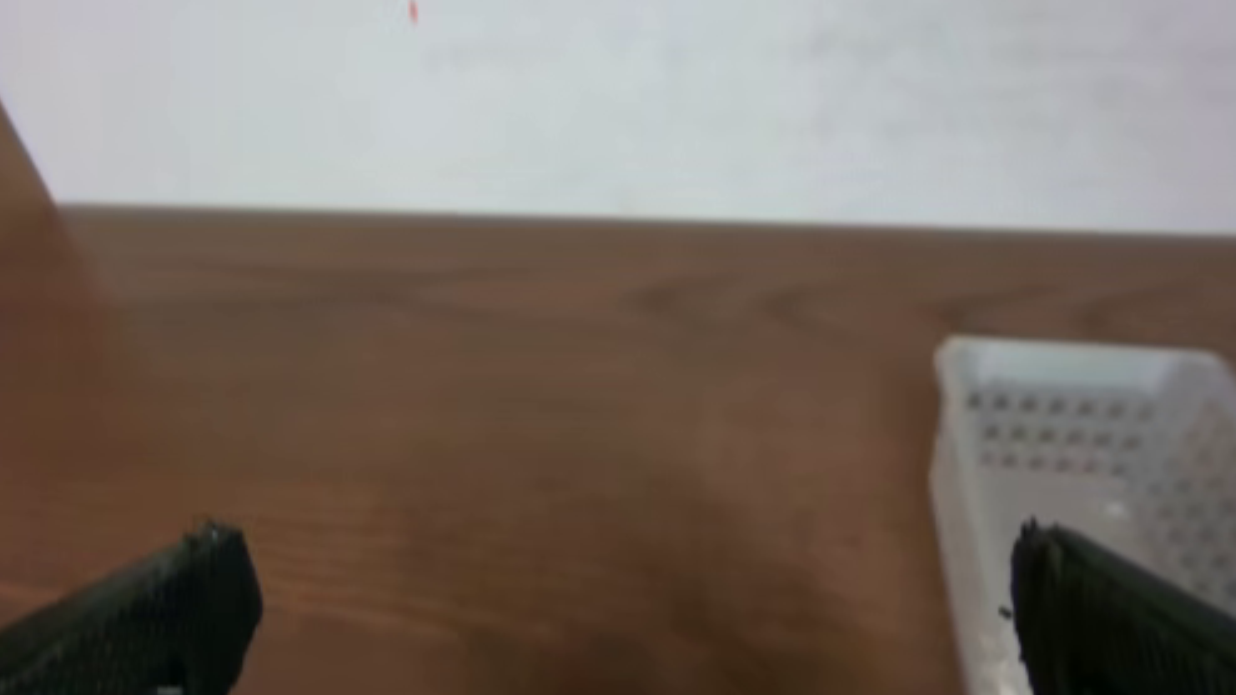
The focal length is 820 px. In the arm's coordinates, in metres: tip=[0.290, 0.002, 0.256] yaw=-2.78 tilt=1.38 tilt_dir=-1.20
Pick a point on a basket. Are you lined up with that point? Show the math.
Basket: at (1104, 441)
Going straight down, the gripper lands: below the image
Offset right in the image ≈ 0.234 m
Offset up in the image ≈ 0.218 m
Image right, in the arm's axes = (cos(yaw), sin(yaw)) = (cos(-2.78), sin(-2.78)) = (-0.935, -0.354)
Image up, in the arm's axes = (-sin(yaw), cos(yaw)) = (0.354, -0.935)
Move = offset right * image right + offset up * image up = 0.234 * (-0.935, -0.354) + 0.218 * (0.354, -0.935) = (-0.142, -0.287) m
Target = tip + move = (0.290, 0.002) + (-0.142, -0.287) = (0.148, -0.285) m
Length of the move = sqrt((-0.142)^2 + (-0.287)^2) = 0.320 m
Lined up (within 0.02 m)? 0.320 >= 0.02, so no
